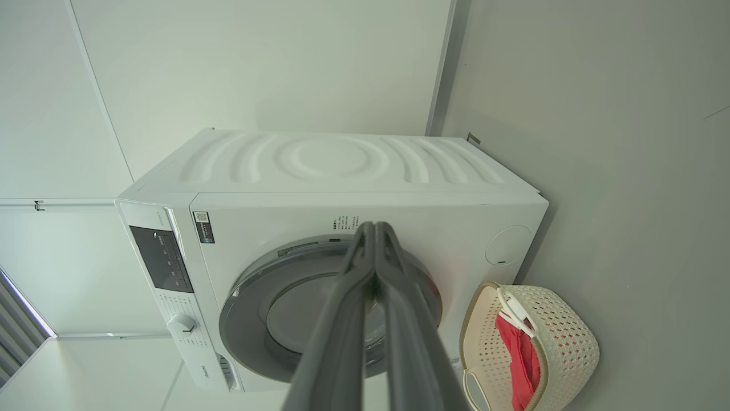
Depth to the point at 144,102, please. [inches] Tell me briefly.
33.4in, roughly.

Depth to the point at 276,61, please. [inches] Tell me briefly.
33.2in, roughly.

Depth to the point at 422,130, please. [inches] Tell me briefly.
39.6in, roughly.

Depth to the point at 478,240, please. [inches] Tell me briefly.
20.8in, roughly.

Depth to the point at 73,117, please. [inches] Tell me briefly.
32.8in, roughly.

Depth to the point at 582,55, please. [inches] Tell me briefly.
17.2in, roughly.

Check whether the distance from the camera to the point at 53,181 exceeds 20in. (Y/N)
Y.

